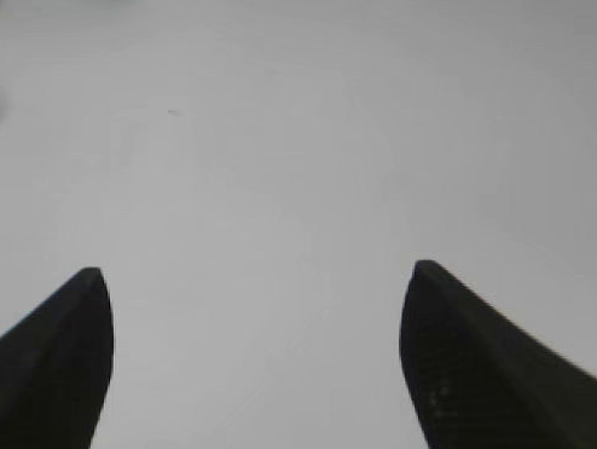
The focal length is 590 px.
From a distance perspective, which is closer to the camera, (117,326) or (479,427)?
(479,427)

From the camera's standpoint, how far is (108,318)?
0.380ft

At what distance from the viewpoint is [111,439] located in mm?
310

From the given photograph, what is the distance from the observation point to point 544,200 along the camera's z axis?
42.8cm

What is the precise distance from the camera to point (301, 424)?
323mm

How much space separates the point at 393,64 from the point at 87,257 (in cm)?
29.9

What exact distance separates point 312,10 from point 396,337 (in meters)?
0.33

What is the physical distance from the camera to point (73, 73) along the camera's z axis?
18.77 inches

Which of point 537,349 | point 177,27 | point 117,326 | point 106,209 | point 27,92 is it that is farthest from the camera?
point 177,27

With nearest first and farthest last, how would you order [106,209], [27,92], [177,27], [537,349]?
1. [537,349]
2. [106,209]
3. [27,92]
4. [177,27]

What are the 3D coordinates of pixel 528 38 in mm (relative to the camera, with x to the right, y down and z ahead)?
(207, -168, 541)

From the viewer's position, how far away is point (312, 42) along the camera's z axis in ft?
1.70

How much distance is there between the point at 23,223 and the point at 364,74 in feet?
0.95

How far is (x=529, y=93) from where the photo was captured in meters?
0.50

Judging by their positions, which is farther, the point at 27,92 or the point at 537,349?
the point at 27,92

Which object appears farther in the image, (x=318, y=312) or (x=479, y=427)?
(x=318, y=312)

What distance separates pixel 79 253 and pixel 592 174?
1.197ft

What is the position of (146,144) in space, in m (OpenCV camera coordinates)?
(-0.113, -0.059, 0.434)

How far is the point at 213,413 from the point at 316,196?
0.16 m

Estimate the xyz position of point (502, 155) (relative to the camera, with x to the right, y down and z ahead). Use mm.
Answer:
(152, -52, 451)

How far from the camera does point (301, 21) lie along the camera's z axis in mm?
538

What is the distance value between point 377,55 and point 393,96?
0.176 feet

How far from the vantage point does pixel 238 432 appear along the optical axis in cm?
31.8
